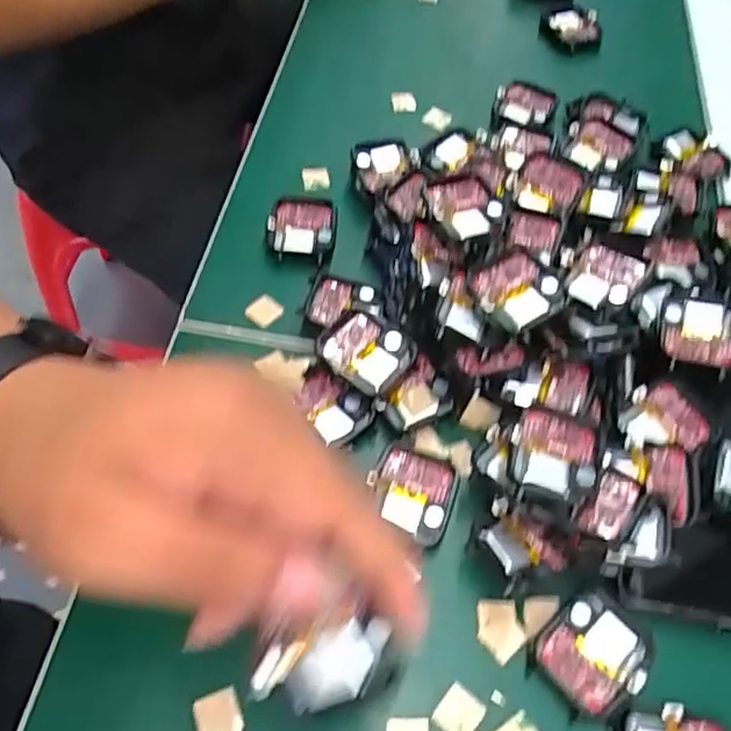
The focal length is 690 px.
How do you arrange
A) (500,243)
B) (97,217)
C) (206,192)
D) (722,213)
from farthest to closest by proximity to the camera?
1. (97,217)
2. (206,192)
3. (722,213)
4. (500,243)

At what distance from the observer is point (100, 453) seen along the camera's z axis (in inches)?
7.34

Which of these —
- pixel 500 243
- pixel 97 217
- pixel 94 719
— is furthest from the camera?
pixel 97 217

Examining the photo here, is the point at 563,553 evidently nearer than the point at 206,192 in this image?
Yes

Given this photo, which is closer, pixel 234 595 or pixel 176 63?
pixel 234 595

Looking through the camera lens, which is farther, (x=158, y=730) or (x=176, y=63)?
(x=176, y=63)

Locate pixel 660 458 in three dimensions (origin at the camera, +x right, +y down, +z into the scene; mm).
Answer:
(127, 40, 296)

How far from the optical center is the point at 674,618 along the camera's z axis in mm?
281

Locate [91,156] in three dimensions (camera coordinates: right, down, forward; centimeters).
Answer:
(-25.8, -19.8, 64.4)

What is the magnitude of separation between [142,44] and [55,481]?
579 mm

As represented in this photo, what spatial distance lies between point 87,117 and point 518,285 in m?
0.472

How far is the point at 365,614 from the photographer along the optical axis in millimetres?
203

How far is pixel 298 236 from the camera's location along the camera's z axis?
38.7cm

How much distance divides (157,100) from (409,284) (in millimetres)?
438

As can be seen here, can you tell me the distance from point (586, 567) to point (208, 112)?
561 mm

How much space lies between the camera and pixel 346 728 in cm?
26.3

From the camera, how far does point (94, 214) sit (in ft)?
2.321

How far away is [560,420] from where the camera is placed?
297mm

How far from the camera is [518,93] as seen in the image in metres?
0.463

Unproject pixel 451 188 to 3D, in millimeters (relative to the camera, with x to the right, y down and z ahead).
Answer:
(44, -90, 346)

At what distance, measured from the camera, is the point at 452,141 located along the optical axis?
41.9 cm

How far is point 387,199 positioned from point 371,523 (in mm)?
226

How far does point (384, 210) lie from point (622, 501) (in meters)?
0.194
